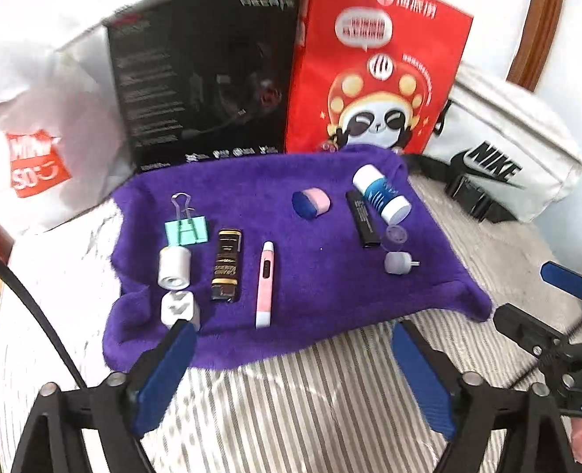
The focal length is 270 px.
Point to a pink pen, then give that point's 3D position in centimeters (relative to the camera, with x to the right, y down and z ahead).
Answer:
(265, 284), at (-2.3, 4.2, 23.2)

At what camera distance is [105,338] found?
0.176 metres

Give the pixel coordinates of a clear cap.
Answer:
[396, 234]

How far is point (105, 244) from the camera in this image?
263mm

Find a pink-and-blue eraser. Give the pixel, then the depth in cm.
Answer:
(311, 203), 29.1 cm

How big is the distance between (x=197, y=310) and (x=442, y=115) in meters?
0.427

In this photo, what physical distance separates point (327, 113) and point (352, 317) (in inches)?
9.53

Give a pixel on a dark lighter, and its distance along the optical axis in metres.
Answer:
[226, 265], 0.246 metres

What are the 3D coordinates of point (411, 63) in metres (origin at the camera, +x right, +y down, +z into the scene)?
(0.152, -0.222, 0.268)

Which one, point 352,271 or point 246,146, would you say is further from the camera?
point 246,146

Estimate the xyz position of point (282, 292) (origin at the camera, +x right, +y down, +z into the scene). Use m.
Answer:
(-0.008, 0.051, 0.245)

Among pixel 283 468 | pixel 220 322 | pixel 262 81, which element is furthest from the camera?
pixel 262 81

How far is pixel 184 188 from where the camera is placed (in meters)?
0.296

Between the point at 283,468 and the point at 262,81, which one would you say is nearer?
the point at 283,468

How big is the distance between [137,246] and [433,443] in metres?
0.335

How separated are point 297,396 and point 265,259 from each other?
4.91 inches

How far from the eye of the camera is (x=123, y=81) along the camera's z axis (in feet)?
0.722

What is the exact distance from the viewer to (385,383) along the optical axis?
0.202 metres

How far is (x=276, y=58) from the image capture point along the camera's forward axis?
10.05 inches

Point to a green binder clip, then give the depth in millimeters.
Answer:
(187, 229), 261 millimeters

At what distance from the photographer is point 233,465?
15.0 centimetres

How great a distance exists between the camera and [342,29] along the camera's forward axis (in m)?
0.227

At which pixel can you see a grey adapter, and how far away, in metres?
[400,262], 0.253 metres
